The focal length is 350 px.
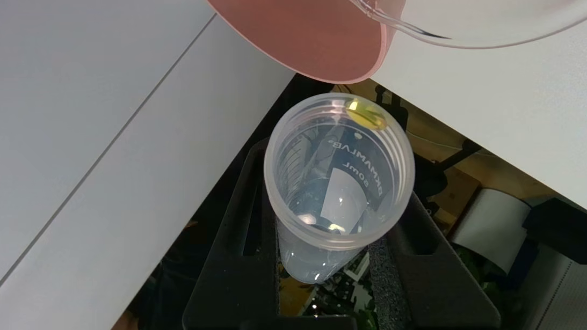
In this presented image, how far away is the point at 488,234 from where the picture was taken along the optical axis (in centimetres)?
214.8

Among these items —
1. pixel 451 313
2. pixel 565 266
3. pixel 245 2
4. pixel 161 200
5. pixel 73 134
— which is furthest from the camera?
pixel 565 266

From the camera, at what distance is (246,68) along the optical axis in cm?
54.3

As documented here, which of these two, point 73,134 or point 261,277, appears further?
point 73,134

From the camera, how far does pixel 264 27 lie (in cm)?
25.2

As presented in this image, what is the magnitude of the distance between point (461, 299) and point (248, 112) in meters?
0.598

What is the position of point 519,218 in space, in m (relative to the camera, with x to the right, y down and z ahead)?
(1.382, 0.325, 2.128)

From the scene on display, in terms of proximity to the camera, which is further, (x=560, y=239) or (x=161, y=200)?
(x=560, y=239)

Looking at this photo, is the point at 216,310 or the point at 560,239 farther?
the point at 560,239

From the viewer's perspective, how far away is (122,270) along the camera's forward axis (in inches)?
22.32

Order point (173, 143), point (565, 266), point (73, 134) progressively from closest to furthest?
point (73, 134), point (173, 143), point (565, 266)

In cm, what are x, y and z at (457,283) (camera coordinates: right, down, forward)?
(3.4, 2.4, 7.2)

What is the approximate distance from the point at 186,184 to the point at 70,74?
1.090 ft

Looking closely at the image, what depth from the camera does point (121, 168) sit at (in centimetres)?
40.6

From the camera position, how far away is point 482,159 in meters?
1.952

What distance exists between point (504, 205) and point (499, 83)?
222.7 cm

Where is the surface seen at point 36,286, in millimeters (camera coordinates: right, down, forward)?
(-300, 141, 398)

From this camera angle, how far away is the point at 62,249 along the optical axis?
399 mm

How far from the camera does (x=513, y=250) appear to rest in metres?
2.126

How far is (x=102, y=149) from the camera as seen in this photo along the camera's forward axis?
0.360 metres

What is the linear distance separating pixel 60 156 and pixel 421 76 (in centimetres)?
33.8

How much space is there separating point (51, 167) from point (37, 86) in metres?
0.090

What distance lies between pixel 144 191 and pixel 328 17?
363mm
